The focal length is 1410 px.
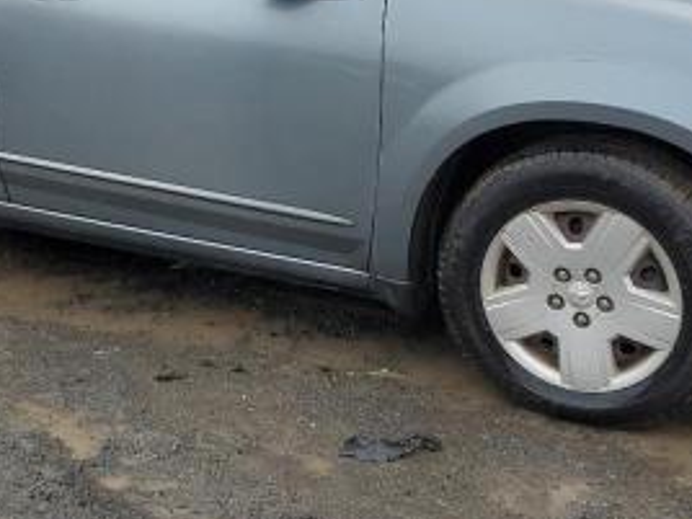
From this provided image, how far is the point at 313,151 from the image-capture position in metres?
3.72

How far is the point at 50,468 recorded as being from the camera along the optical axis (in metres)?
3.49

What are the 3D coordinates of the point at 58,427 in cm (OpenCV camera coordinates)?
(-75, 44, 369)

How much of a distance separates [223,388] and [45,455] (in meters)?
0.57

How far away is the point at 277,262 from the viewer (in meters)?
3.93

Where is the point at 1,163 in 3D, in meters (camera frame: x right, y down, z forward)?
(-1.04, -0.29, 4.23)

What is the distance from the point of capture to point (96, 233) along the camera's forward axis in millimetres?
4226

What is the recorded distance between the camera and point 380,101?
361 centimetres

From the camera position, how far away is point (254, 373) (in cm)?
401

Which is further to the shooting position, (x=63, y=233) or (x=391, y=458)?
(x=63, y=233)

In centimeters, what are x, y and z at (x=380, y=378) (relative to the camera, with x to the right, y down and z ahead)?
(10, 33, 399)

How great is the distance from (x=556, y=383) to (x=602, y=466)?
0.26 metres

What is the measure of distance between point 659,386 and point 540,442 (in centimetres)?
33

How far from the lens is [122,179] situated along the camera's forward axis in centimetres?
404

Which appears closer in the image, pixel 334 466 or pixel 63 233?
pixel 334 466

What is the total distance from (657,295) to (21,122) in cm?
190

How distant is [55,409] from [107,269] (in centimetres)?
101

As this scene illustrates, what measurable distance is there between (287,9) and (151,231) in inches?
32.3

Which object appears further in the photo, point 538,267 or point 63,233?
point 63,233

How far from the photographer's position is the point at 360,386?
3939 mm

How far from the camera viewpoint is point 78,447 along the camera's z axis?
141 inches
